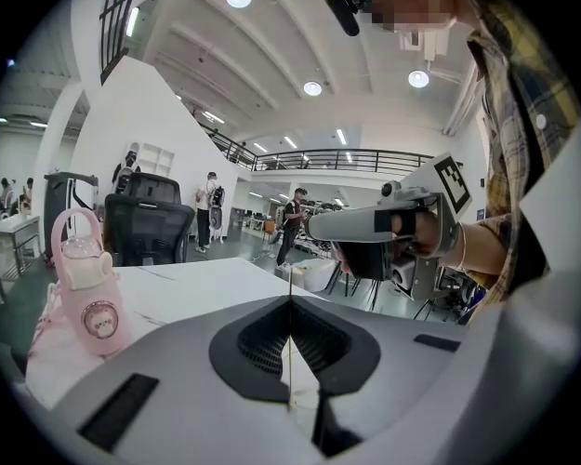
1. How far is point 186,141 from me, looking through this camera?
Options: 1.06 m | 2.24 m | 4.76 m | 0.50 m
2.24 m
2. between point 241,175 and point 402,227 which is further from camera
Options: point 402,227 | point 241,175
point 241,175
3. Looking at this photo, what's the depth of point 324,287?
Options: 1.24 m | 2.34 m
2.34 m
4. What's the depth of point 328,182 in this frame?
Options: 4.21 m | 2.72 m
4.21 m
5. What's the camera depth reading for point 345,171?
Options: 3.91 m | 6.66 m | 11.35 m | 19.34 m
3.91 m
